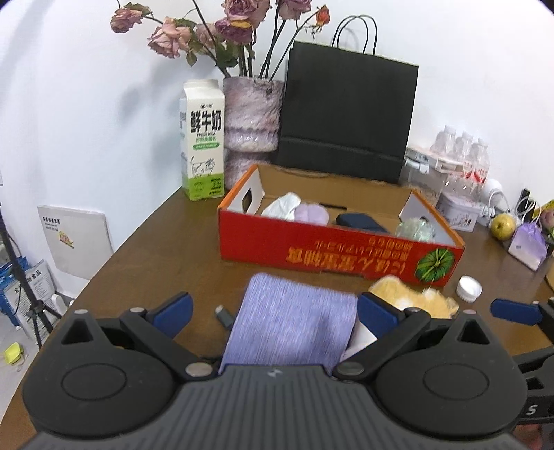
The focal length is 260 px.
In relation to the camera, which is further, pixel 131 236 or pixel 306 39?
pixel 306 39

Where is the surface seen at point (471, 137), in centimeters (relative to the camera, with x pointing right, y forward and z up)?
(50.2, 48.7, 23.7)

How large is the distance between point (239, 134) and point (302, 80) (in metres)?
0.159

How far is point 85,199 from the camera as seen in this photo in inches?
27.32

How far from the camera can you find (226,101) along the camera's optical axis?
1.447 ft

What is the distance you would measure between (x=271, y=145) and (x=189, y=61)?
0.749 feet

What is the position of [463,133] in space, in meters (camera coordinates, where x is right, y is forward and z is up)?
(0.481, 0.496, 0.248)

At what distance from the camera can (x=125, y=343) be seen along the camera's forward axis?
0.263 feet

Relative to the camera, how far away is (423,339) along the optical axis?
3.06 inches

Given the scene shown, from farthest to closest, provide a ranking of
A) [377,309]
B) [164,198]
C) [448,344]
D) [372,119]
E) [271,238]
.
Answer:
1. [164,198]
2. [372,119]
3. [271,238]
4. [377,309]
5. [448,344]

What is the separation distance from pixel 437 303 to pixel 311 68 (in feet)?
1.422

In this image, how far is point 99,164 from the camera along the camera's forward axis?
63.3cm

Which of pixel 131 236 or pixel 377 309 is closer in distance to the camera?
pixel 377 309

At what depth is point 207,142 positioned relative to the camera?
443 mm

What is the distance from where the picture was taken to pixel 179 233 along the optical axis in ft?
1.238

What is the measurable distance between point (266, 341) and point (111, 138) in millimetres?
709

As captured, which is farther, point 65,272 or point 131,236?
point 65,272

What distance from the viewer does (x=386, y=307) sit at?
0.109 meters

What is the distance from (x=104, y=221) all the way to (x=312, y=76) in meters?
0.749

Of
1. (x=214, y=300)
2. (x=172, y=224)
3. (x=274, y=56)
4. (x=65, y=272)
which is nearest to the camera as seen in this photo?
(x=214, y=300)

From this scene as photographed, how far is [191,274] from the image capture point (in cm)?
29.9

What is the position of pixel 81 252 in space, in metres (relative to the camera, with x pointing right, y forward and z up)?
(-0.753, 0.791, -0.084)

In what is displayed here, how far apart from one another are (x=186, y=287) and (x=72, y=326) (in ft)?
0.708
